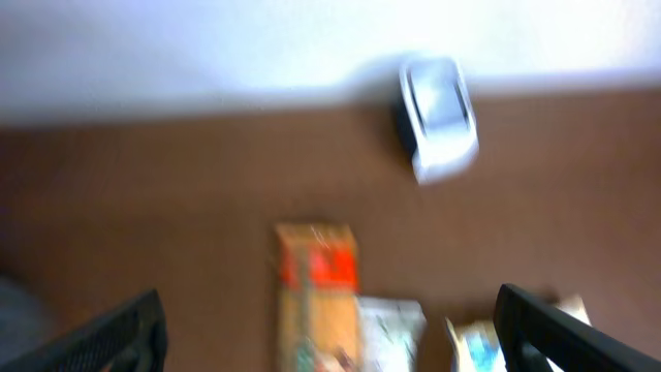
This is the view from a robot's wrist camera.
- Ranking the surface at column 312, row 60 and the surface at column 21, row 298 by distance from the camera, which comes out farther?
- the surface at column 312, row 60
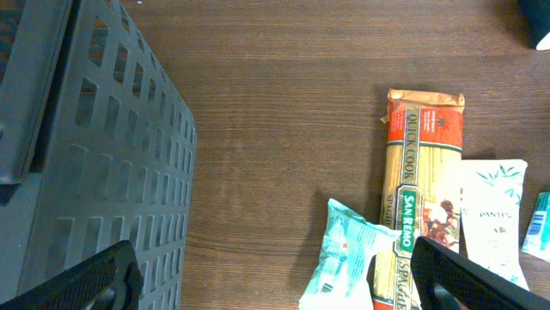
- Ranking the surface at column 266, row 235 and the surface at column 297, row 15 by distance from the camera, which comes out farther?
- the surface at column 297, row 15
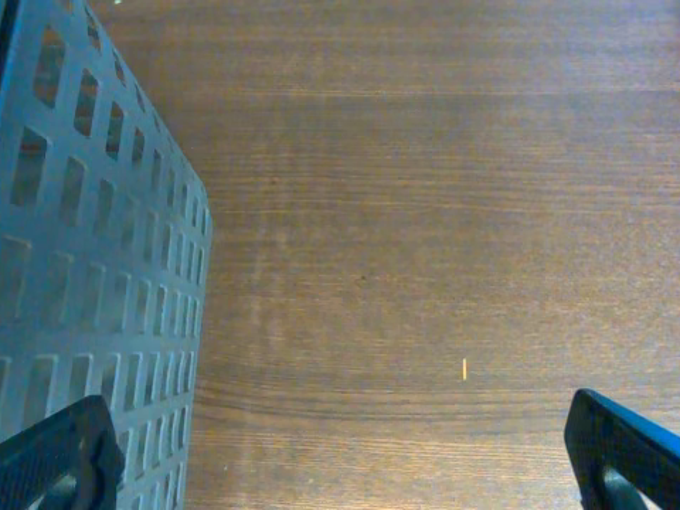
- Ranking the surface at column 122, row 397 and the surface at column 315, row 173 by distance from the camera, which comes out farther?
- the surface at column 315, row 173
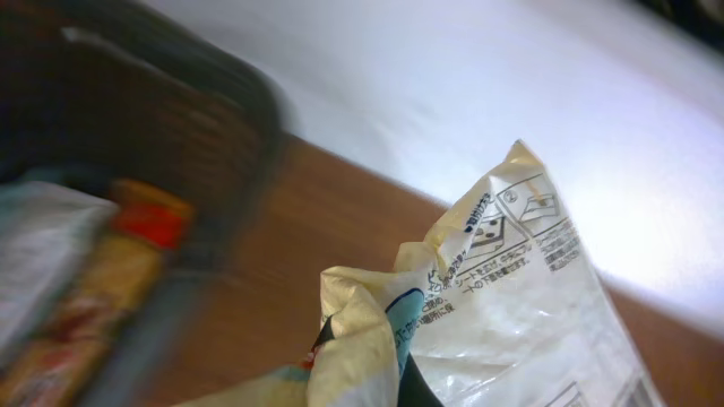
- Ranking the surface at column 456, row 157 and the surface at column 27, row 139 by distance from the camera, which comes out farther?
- the surface at column 456, row 157
